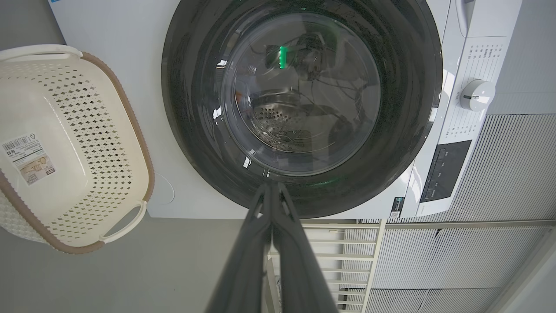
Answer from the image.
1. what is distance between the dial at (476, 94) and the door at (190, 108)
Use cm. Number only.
48.0
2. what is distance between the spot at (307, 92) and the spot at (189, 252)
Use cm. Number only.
75.1
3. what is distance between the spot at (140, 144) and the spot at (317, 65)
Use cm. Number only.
37.6
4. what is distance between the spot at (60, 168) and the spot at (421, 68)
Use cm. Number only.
63.9
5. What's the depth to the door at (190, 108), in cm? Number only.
36.9
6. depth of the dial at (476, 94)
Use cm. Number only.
33.1
